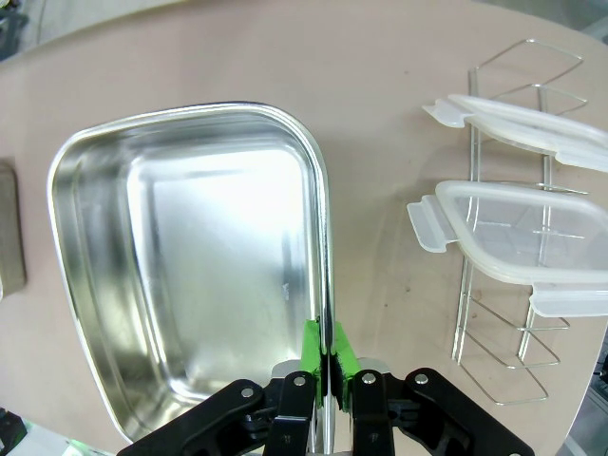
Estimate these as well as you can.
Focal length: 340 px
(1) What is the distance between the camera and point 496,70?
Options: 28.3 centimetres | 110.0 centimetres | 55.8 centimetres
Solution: 28.3 centimetres
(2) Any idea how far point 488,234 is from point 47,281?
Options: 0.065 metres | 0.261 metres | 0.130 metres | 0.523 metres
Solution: 0.523 metres
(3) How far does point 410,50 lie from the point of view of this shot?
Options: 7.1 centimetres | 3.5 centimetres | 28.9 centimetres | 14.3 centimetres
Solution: 28.9 centimetres
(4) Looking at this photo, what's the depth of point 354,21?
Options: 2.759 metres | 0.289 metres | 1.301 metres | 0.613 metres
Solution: 0.289 metres
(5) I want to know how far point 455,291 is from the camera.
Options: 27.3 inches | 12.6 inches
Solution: 12.6 inches
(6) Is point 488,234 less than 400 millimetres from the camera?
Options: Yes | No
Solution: Yes
